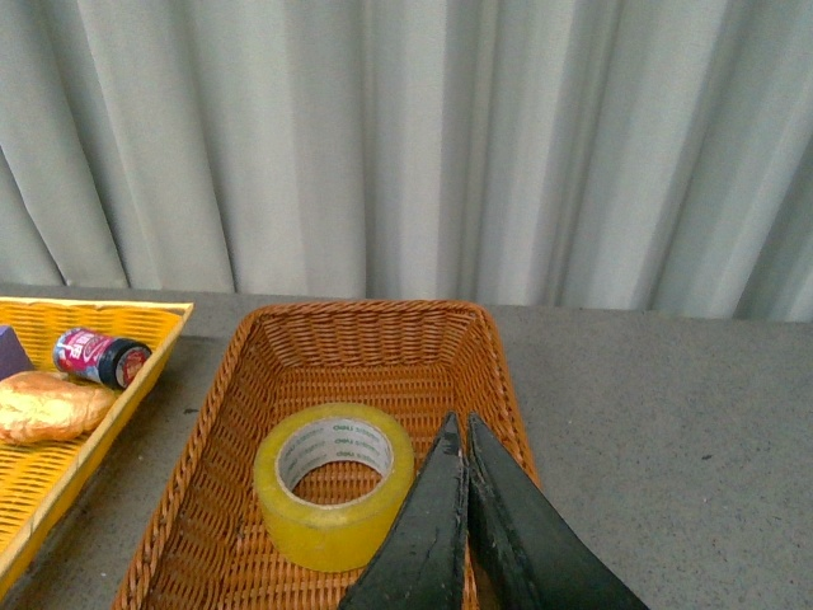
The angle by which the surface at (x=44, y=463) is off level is 4 deg.
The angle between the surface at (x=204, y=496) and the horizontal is 67 deg.
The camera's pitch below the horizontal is 31 deg.
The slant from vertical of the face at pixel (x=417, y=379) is 88 deg.
